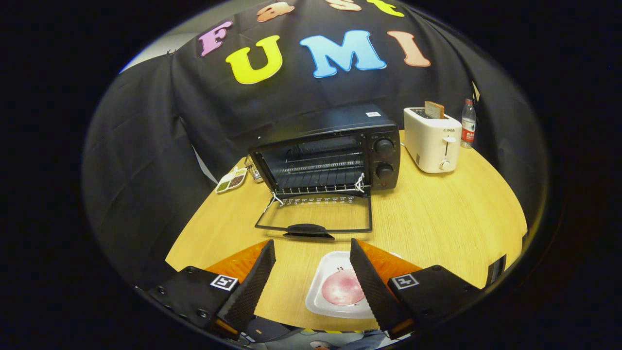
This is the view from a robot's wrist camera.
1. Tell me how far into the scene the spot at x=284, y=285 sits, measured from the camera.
9.4in from the camera.
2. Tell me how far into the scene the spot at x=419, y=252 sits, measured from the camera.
8.6in from the camera.
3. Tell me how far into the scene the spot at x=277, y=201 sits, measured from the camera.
17.6in from the camera.
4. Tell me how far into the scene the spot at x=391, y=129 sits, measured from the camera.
10.1in from the camera.
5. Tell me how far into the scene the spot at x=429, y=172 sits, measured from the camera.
14.0in from the camera.
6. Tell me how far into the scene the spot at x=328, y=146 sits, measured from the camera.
21.3in from the camera.
